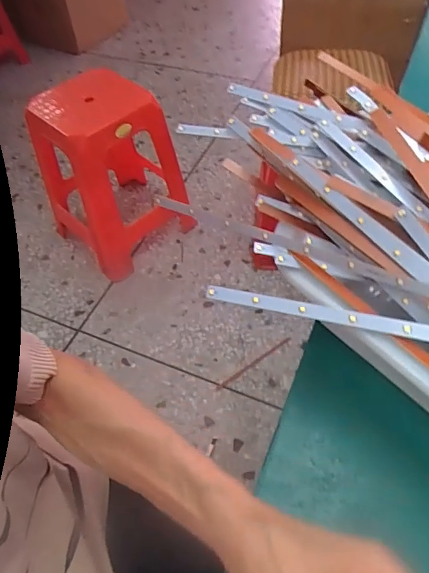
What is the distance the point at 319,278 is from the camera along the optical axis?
0.321m

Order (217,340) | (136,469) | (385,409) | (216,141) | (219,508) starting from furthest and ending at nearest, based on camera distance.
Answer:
(216,141), (217,340), (385,409), (136,469), (219,508)

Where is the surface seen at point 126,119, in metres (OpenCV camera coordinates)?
(-0.233, -0.440, 1.197)

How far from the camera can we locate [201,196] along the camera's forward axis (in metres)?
1.685

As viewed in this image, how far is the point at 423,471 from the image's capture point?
323 mm

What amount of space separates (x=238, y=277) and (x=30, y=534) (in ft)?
3.581

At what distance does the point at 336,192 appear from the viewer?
1.057 ft

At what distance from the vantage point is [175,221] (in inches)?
62.31

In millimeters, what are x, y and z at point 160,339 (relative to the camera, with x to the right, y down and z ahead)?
(-154, 152, 1292)

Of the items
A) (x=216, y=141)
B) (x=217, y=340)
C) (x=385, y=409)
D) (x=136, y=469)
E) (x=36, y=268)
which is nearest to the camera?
(x=136, y=469)

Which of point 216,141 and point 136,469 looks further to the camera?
point 216,141

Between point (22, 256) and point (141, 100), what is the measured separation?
2.287 ft

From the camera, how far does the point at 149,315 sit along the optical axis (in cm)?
136.0

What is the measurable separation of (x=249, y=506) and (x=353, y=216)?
0.653 ft

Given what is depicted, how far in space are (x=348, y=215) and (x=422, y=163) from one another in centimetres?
5.9

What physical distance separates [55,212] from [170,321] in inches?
21.05

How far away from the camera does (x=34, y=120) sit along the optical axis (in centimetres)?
121.6

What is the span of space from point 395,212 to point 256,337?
1.005m

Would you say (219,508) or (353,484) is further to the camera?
(353,484)

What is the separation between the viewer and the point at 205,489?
268 millimetres

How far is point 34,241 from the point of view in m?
1.592

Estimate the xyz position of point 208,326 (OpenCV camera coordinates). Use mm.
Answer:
(-18, 117, 1313)

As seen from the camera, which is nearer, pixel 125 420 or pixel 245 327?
pixel 125 420
